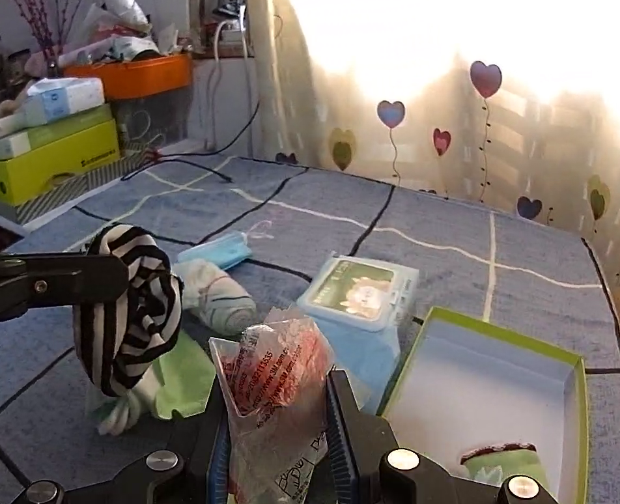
What's the front-to-back distance from the surface at [249, 461] to the surface at [53, 441], relative to the camera?
A: 7.1 cm
B: 13.6 cm
B
Can you estimate how far the surface at [191, 36] is from the surface at [380, 336]?
A: 117.5 cm
B: 167.6 cm
C: 57.7 cm
D: 82.3 cm
D
What is the distance between the camera and the surface at [542, 264]?
A: 14.9 cm
B: 26.7 cm
C: 47.7 cm
D: 85.4 cm
C
What distance separates the surface at [542, 264] from the surface at [43, 183]?
A: 81.7 cm
B: 57.8 cm
C: 115.6 cm
A
Camera-wise, the surface at [63, 59] or the surface at [43, 183], which is closer?
A: the surface at [63, 59]
B: the surface at [43, 183]
B
